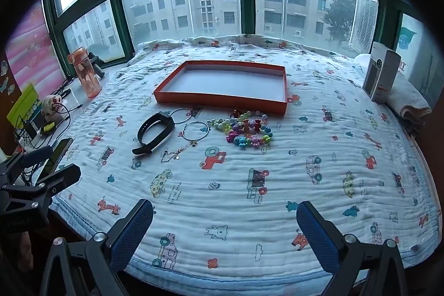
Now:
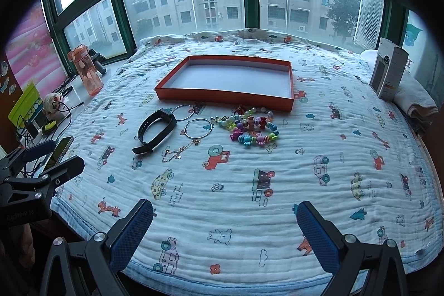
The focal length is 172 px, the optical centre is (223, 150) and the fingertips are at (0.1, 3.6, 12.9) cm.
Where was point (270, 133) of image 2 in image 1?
[265, 135]
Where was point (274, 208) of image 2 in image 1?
[268, 205]
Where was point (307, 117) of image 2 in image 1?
[300, 120]
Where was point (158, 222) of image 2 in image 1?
[157, 219]
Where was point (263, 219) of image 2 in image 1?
[258, 215]
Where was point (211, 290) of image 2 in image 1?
[209, 284]
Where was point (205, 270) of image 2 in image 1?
[202, 264]
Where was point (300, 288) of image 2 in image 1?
[295, 282]
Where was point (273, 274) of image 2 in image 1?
[268, 267]
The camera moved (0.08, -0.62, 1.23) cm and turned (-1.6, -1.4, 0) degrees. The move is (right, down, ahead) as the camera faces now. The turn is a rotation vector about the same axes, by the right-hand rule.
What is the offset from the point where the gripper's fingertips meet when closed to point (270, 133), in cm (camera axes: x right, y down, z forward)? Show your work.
Match in image 1: (265, 135)
Lens distortion: small
With the camera's turn undone = (265, 135) rotated by (1.6, 1.4, 0) degrees = (270, 130)
Shift in y = 130 - 133 = -3 px, too small to triangulate
Depth by eye ~ 27.6 cm
Right of the camera ~ 7.8 cm
Down from the camera ~ -2.8 cm
From the fingertips = (right, down, depth) - fingertips = (7.8, -2.8, 27.6) - (0.1, 3.6, 12.9) = (7.7, -6.4, 14.7) cm
Would the fingertips close on that exact spot? no
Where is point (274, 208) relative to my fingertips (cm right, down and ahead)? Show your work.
Match in image 1: (268, 205)
Lens distortion: small
With the camera's turn undone = (268, 205) rotated by (1.6, 1.4, 0) degrees = (272, 200)
Shift in y = 200 - 208 = -8 px, too small to triangulate
Depth by eye ~ 19.6 cm
Right of the camera ~ 6.2 cm
Down from the camera ~ 7.2 cm
From the fingertips = (right, down, depth) - fingertips = (6.2, 7.2, 19.6) - (0.1, 3.6, 12.9) = (6.1, 3.6, 6.7) cm
Would the fingertips close on that exact spot? no
